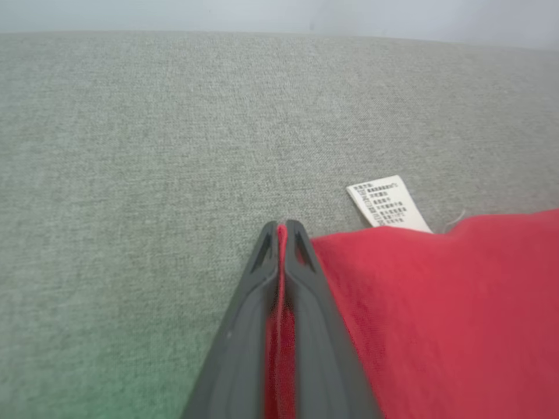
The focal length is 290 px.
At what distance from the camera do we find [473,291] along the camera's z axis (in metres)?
0.104

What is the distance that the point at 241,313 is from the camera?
6.9 centimetres

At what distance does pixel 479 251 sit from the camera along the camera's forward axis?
0.114 meters

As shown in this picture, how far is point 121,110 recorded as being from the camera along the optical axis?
13.4 cm

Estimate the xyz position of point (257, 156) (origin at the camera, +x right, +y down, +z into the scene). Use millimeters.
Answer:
(-10, -24, 129)

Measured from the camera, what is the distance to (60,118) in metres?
0.127

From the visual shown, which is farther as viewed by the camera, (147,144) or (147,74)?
(147,74)

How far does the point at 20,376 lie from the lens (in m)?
0.074

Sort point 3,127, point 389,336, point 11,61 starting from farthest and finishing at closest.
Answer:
1. point 11,61
2. point 3,127
3. point 389,336

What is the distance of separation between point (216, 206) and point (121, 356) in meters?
0.059

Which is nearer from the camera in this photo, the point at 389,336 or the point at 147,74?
the point at 389,336

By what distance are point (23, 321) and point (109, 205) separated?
0.045 meters

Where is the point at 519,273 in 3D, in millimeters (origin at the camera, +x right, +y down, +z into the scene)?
(97, 26, 111)

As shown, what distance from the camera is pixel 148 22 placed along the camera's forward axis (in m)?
0.316

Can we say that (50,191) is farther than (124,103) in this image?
No

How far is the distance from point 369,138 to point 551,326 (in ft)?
0.357

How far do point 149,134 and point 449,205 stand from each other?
14.0 cm

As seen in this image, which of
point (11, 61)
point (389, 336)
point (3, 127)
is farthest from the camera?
point (11, 61)

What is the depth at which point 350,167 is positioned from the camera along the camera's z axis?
13.3 cm

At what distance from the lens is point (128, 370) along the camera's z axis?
78mm

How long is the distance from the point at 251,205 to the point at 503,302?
0.103 m

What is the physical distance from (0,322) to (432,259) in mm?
147

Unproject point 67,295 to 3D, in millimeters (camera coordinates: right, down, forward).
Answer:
(-67, 27, 87)
